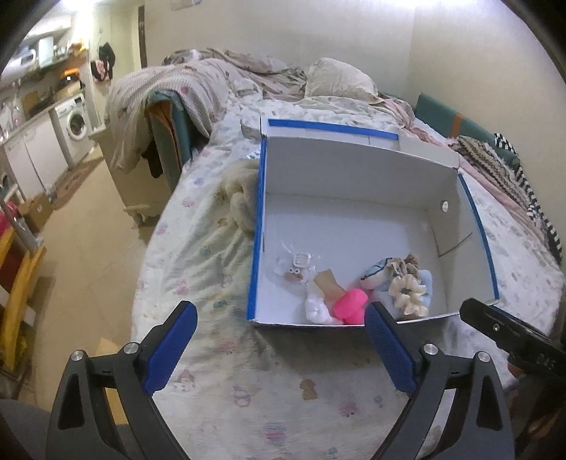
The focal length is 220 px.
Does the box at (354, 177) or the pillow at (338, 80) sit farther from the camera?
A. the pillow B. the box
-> A.
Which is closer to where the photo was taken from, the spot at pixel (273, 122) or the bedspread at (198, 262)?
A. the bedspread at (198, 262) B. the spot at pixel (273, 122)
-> A.
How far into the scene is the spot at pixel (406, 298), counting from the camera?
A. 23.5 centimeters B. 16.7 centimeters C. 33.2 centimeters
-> A.
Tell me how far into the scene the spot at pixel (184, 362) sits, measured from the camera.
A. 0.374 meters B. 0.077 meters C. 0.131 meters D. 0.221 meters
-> D.
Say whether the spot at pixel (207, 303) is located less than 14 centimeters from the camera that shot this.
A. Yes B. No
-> B.
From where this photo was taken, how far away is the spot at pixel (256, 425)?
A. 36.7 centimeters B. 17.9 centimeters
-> B.
